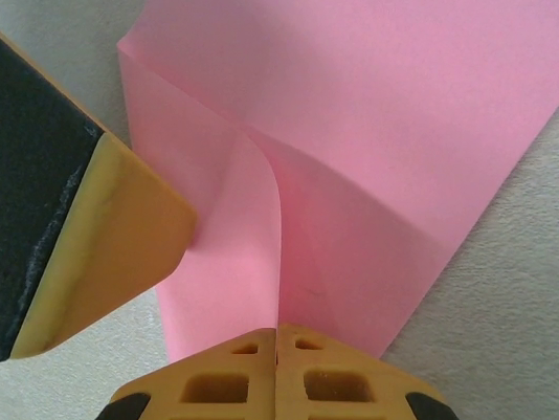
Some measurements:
Who's closer to the camera, the paper near column 394, row 105 or the surface at column 127, row 14?

The paper near column 394, row 105 is nearer.

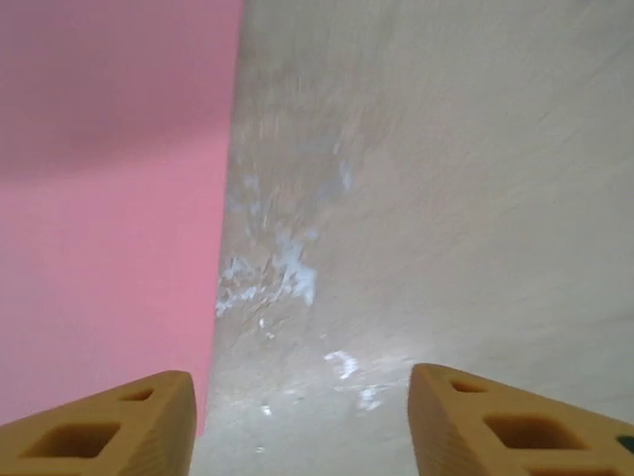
Who's closer to the camera, the surface at column 130, row 386 or the surface at column 250, row 117?

The surface at column 130, row 386 is nearer.

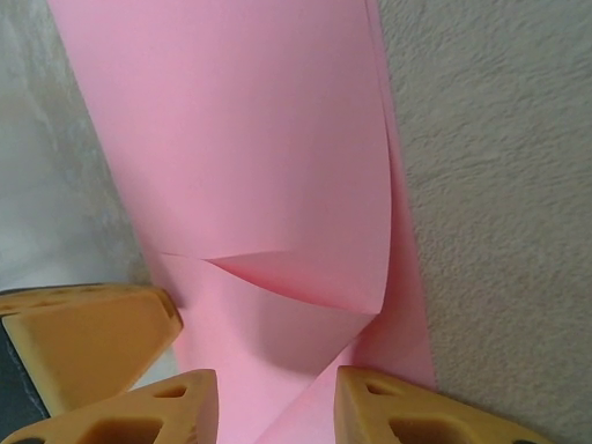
Who's closer to the camera, the surface at column 451, row 248 or the paper near column 243, row 123?

The surface at column 451, row 248 is nearer.

